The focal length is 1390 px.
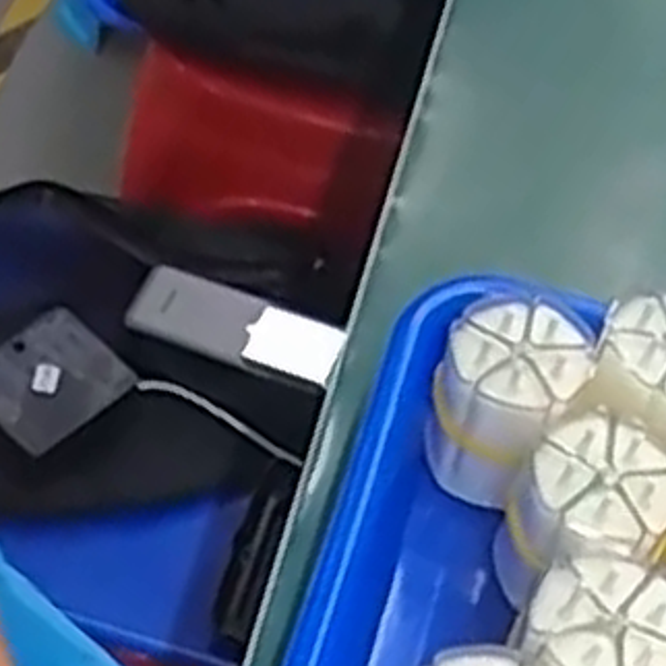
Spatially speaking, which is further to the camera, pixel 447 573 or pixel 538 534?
pixel 447 573

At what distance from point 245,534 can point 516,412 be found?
16.33 inches

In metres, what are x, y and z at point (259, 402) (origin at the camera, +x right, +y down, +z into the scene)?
(-0.042, 0.040, 0.794)

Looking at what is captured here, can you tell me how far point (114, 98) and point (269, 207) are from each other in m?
0.677

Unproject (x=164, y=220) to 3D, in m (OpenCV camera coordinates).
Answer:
(-0.103, -0.069, 0.844)

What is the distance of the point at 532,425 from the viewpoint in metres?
0.371

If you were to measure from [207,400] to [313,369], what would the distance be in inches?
2.53

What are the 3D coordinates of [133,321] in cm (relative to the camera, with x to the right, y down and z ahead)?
(-11.7, -0.7, 80.6)

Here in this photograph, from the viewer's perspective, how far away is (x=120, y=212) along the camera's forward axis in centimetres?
83.7

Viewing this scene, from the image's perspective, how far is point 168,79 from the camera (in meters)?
0.914

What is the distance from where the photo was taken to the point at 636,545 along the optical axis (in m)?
0.351

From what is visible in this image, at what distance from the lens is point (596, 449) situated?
0.364 metres

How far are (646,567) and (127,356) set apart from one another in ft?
1.607

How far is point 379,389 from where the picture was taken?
43.4cm

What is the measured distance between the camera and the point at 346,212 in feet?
2.986

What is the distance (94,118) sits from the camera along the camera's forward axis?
1588 millimetres

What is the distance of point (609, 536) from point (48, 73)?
4.479 ft

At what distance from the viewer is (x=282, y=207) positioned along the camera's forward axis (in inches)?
36.51

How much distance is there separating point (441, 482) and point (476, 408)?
4.7 centimetres
